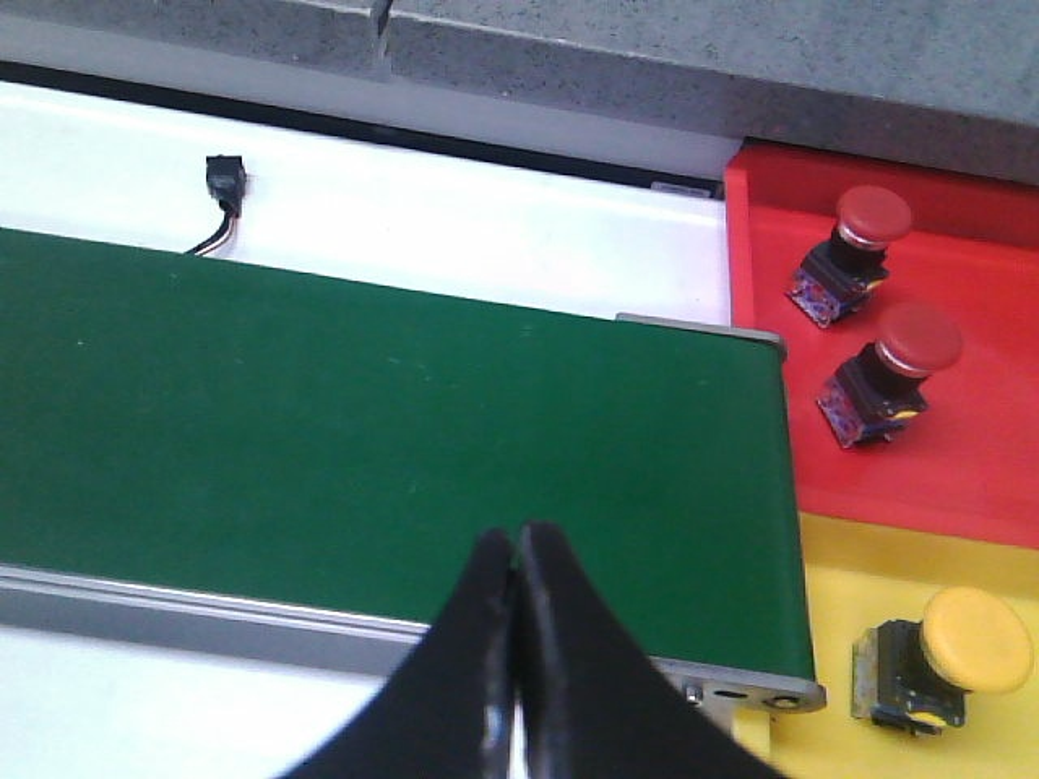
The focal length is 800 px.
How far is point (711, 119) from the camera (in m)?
0.467
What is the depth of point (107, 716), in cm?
31.1
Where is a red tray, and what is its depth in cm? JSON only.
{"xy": [958, 474], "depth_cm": 41.3}
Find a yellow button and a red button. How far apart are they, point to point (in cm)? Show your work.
Yellow button: at (976, 640), depth ≈ 28.3 cm
Red button: at (870, 211), depth ≈ 41.2 cm
Difference across the image ≈ 17.7 cm
Depth difference = 41.2 − 28.3 = 12.9 cm
Distance = √(difference across the image² + depth difference²) = √(17.7² + 12.9²) = 21.9 cm
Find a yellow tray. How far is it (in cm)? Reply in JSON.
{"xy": [874, 575], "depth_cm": 37.3}
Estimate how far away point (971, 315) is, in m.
0.482
